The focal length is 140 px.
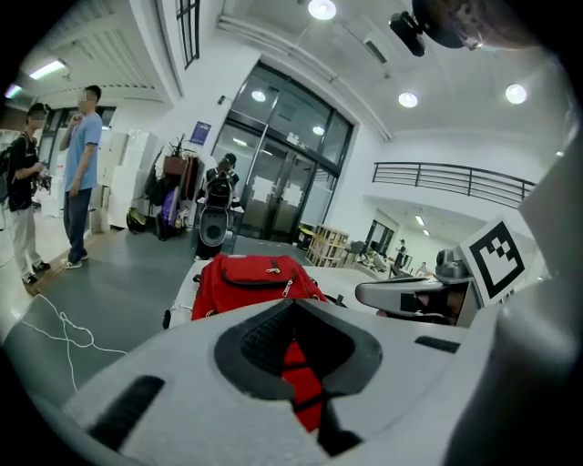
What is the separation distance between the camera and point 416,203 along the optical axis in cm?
298.6

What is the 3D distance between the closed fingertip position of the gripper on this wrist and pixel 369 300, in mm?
107

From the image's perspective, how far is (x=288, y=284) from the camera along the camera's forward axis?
0.344 m

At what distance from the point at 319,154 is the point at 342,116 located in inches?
70.17

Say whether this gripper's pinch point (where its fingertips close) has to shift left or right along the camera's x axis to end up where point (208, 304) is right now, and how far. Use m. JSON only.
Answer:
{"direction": "left", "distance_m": 0.199}

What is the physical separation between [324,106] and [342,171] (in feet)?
6.838

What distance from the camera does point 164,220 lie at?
1723 millimetres

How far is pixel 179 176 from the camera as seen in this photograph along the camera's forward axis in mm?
1767

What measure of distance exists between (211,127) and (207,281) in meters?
3.021

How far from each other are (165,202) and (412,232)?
9.135 meters

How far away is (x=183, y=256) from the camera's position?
162.3cm

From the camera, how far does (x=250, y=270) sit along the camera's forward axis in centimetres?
34.9

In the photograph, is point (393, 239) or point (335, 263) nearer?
point (335, 263)

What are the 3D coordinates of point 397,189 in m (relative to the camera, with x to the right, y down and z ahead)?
(3.239, -1.317, 3.490)

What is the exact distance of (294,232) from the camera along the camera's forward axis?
3920 millimetres

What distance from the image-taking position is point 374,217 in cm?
537.6

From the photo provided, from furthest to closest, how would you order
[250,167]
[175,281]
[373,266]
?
[373,266] → [250,167] → [175,281]

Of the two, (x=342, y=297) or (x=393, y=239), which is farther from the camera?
(x=393, y=239)

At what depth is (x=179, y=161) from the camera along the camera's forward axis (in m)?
1.645

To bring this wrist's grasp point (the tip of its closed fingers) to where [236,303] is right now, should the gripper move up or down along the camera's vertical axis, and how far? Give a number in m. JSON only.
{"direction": "down", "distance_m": 0.112}

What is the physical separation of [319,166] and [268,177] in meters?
1.561

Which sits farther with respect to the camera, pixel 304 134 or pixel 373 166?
pixel 373 166

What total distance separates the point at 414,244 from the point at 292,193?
21.793 ft

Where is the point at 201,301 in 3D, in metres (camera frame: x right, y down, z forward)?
(-0.207, 0.160, 0.267)

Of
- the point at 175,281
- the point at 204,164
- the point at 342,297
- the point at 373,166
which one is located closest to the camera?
the point at 342,297

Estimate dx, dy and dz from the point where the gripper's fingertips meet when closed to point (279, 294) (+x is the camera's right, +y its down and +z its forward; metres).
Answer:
(-0.038, 0.102, 0.219)

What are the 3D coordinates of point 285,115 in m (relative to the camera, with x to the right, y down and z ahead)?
(-0.142, -2.980, 2.853)
